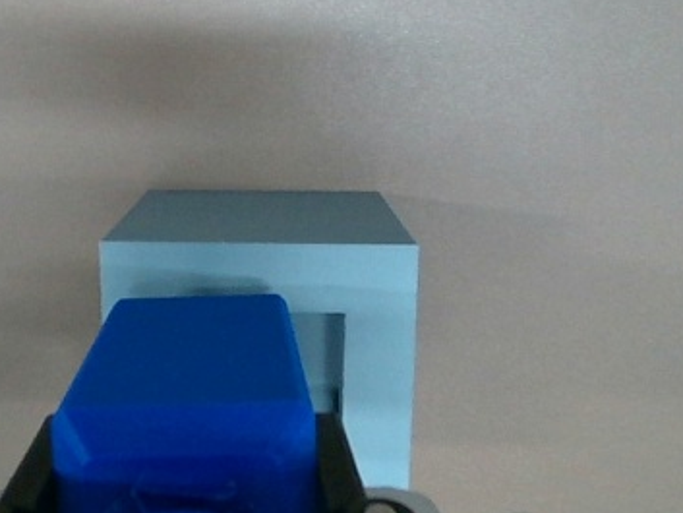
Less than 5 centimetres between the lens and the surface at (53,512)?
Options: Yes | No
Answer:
No
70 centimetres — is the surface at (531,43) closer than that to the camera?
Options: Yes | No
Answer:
Yes
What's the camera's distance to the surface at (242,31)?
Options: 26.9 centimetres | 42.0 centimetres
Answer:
26.9 centimetres
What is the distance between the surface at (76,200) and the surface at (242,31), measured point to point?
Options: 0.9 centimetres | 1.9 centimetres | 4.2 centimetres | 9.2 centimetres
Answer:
9.2 centimetres
